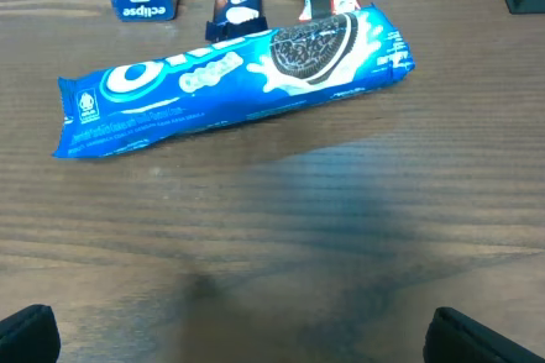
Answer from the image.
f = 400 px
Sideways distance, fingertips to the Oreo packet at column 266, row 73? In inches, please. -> 0.6 inches to the right.
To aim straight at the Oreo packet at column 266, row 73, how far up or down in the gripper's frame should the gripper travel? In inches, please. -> 1.4 inches up.
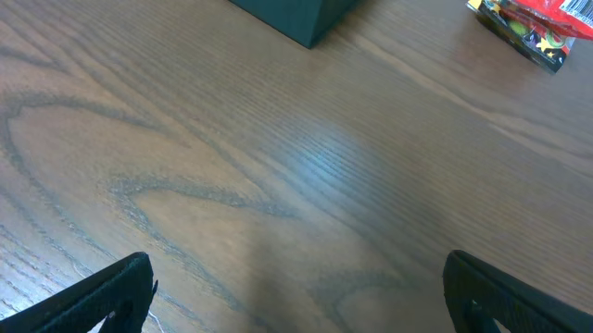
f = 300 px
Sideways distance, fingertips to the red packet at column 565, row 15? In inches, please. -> 10.7 inches to the right.
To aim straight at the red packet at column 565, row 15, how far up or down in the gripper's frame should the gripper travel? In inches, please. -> 3.3 inches up.
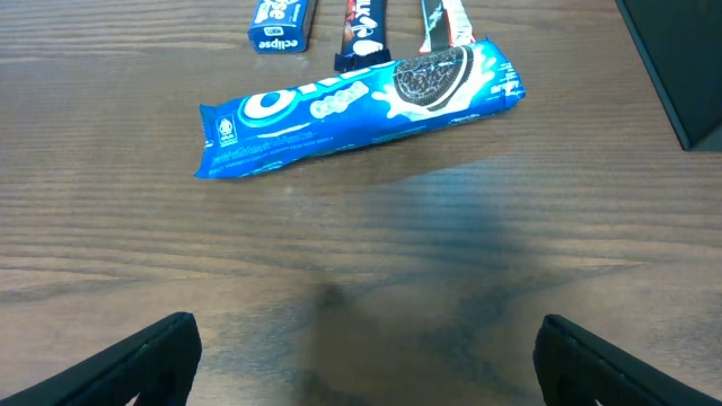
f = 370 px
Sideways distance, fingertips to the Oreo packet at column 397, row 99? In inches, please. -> 0.7 inches to the right.
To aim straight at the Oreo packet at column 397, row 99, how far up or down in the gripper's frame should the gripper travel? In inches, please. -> 1.4 inches up.
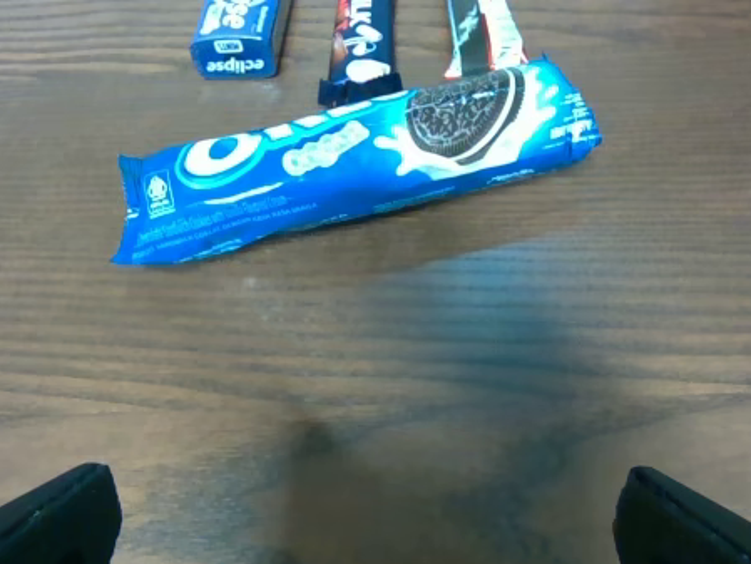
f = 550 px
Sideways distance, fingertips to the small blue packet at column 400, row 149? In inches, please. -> 0.6 inches to the right.
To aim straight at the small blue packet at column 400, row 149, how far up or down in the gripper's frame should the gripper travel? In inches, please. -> 1.4 inches up.
